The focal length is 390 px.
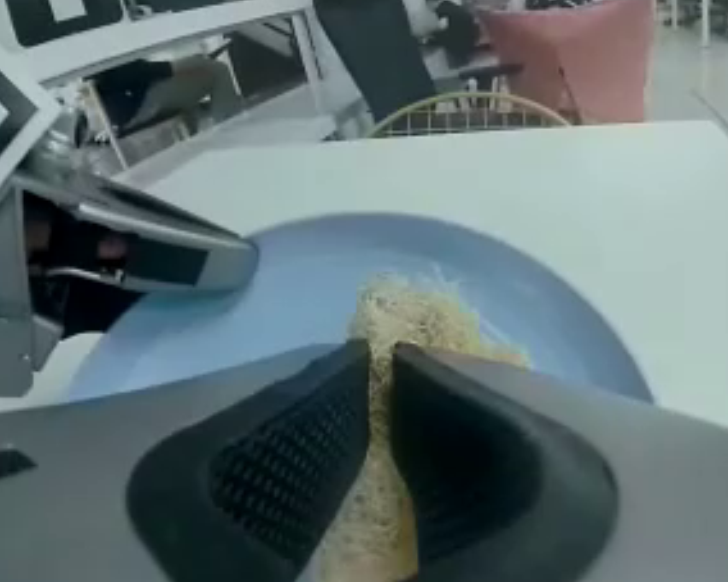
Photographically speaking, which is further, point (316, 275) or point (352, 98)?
point (352, 98)

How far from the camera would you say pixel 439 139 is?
45.3 centimetres

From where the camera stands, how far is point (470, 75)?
4.076 feet

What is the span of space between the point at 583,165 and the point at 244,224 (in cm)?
36.2

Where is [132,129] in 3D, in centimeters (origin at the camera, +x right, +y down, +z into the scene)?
(-105.6, -65.3, 149.5)

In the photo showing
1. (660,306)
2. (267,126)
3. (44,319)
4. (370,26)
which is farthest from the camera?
(267,126)

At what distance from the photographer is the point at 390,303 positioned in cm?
12.5

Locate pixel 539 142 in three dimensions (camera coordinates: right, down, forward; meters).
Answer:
(0.198, -0.156, 0.384)

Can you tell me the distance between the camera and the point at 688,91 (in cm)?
196.4

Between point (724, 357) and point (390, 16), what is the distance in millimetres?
1311

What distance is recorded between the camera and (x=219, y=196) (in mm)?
504

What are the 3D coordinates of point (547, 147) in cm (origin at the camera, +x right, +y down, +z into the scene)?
(20.1, -14.6, 37.3)

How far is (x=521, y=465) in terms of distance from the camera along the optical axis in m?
0.075

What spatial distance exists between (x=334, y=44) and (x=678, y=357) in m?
1.065

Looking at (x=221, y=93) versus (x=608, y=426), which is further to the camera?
(x=221, y=93)

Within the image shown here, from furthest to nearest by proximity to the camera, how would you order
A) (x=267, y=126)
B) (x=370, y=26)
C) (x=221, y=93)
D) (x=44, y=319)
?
(x=221, y=93) > (x=267, y=126) > (x=370, y=26) > (x=44, y=319)

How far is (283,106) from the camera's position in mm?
1477

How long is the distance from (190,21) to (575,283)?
0.827 meters

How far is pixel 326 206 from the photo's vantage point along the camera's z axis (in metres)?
0.405

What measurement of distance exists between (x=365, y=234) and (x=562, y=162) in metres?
0.249

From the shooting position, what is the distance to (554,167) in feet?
1.126

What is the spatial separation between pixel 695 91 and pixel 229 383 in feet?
10.801

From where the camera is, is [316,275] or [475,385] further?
[316,275]
